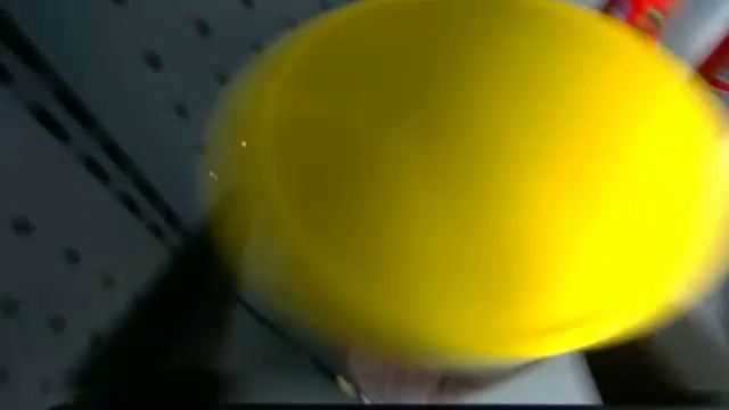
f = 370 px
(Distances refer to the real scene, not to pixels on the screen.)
Q: distance between the spot at pixel (x=270, y=30) and the spot at pixel (x=193, y=160)? No need to be exact. Around 8cm
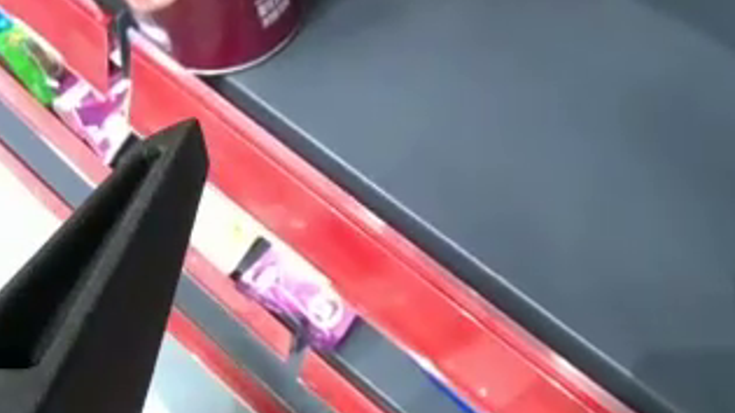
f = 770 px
Q: distance between the spot at pixel (x=311, y=348) and the spot at pixel (x=173, y=64)? No need to be exact. Around 42cm
